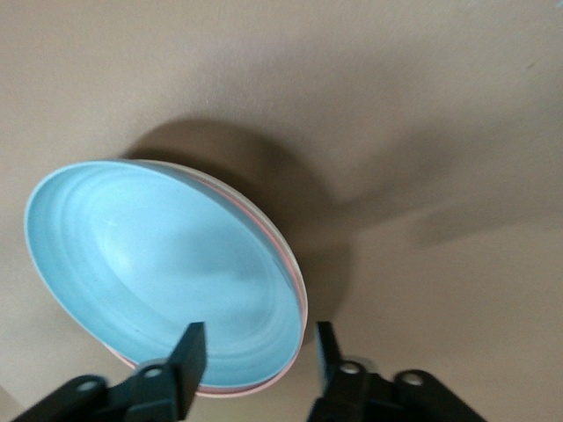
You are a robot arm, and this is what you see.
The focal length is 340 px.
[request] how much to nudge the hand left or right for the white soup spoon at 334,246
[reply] White soup spoon not visible.
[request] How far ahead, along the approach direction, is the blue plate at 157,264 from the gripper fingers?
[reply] ~3 inches.
